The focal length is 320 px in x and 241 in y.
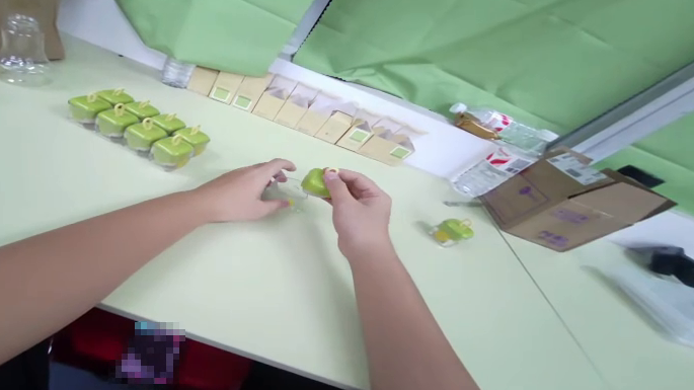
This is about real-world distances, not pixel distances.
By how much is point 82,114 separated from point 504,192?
84.3 cm

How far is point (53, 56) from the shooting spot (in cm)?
40.3

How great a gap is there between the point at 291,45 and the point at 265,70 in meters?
0.135

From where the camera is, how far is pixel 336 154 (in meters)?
0.675

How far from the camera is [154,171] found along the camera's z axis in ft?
1.169

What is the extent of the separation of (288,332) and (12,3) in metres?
0.645

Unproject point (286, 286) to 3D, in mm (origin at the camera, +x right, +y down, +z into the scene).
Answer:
(-64, 123, 339)

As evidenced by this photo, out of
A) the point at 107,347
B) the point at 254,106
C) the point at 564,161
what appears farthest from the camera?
the point at 564,161

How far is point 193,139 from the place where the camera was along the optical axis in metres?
0.396

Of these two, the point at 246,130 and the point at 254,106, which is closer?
the point at 246,130

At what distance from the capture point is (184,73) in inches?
21.67

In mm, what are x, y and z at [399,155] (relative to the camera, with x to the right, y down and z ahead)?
(108, -120, 761)

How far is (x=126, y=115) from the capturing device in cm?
35.3

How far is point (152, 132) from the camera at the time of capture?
35.6 cm

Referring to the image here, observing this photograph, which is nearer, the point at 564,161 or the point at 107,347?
the point at 107,347

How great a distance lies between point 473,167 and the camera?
33.10 inches

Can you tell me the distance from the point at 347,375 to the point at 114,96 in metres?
0.508

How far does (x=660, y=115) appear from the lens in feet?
2.862

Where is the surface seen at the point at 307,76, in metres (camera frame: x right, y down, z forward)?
(-0.077, -0.326, 0.636)

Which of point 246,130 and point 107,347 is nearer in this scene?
point 107,347

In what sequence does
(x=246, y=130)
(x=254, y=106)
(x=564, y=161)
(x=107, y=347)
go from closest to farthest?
(x=107, y=347), (x=246, y=130), (x=254, y=106), (x=564, y=161)

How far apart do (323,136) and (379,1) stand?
363 mm

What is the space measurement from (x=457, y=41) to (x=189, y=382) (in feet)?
3.000
